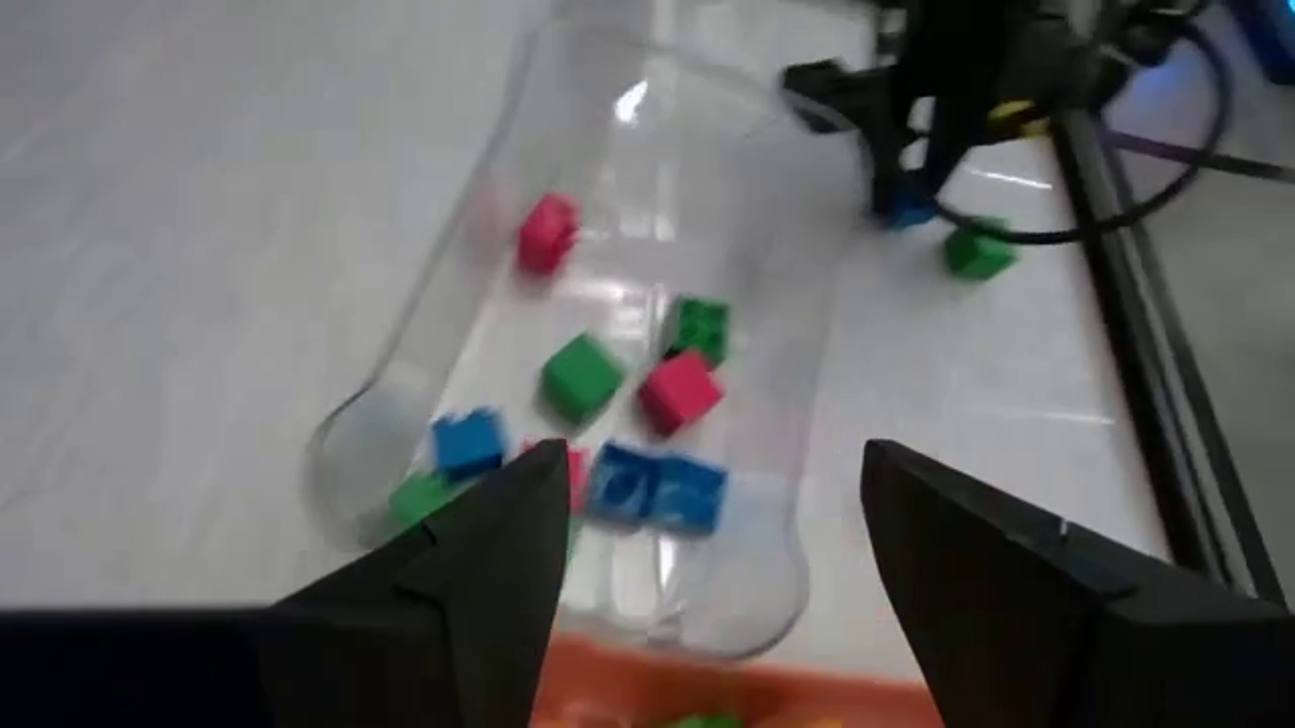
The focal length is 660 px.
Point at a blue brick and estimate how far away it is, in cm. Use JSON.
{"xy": [470, 447], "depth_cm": 28.6}
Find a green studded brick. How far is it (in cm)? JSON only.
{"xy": [699, 316], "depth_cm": 35.6}
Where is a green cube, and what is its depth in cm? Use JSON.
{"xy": [581, 377], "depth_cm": 31.7}
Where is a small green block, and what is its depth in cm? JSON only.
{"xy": [419, 484], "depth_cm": 27.6}
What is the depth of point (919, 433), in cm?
38.5
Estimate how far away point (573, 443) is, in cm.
33.2
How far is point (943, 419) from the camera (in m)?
0.39
